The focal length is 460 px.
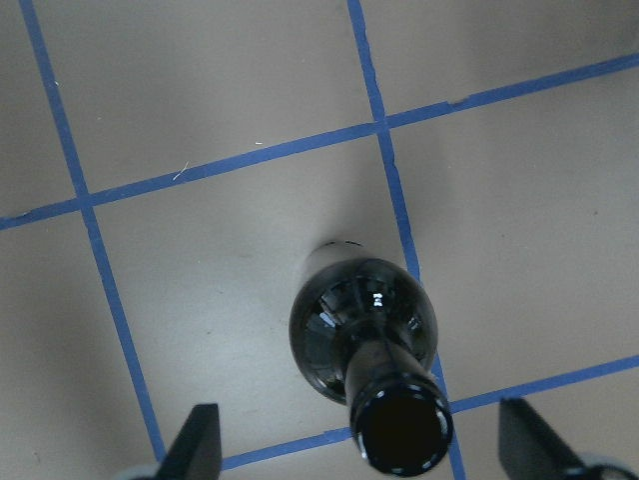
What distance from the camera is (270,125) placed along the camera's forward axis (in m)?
0.360

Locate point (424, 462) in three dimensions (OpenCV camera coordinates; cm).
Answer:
(3.0, 6.8, 13.9)

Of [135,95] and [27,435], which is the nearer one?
[135,95]

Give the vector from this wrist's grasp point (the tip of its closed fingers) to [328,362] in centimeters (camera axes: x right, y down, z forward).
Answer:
(-0.9, -0.6, 4.0)

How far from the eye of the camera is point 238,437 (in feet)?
1.272

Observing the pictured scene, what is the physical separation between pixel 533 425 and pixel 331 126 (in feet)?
0.908

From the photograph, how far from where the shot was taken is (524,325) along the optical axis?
380 millimetres

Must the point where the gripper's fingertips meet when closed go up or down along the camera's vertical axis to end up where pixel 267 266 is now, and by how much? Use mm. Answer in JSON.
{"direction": "up", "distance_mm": 36}

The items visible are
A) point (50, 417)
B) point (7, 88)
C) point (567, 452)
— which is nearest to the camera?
point (567, 452)

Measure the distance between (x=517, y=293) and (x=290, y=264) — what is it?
18.7 centimetres

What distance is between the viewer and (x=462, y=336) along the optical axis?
380 millimetres

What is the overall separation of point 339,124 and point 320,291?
0.607 feet

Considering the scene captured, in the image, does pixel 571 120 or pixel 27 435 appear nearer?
pixel 571 120

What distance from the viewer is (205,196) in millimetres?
365

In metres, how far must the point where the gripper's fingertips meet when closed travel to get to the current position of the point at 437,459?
0.031

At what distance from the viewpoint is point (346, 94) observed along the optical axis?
0.358m

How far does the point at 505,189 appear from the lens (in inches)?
14.46

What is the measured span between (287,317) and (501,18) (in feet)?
0.943

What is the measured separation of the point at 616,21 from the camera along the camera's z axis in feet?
1.161

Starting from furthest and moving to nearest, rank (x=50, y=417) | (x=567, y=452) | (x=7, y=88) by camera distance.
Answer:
(x=50, y=417)
(x=7, y=88)
(x=567, y=452)

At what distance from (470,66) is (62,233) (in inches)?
13.67

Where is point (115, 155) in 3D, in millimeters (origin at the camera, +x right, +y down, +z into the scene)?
(-165, -64, 361)

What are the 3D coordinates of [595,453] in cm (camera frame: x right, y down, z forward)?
(23.2, 18.6, 39.3)

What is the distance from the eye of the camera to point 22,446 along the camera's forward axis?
1.269 feet

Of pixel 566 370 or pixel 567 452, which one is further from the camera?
pixel 566 370

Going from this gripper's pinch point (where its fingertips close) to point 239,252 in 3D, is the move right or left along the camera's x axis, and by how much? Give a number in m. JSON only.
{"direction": "left", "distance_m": 0.080}

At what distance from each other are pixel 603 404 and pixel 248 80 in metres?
0.396
